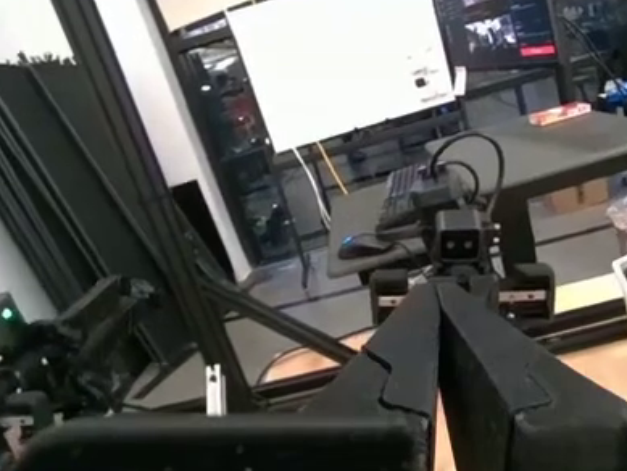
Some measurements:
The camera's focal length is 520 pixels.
The spot at pixel (215, 16) has a depth from the camera of 3.59 m.
From the lens, the spot at pixel (350, 18) is about 3.09 m away.
Between the spot at pixel (555, 404) and the spot at pixel (144, 76), the object deeper in the scene is the spot at pixel (144, 76).
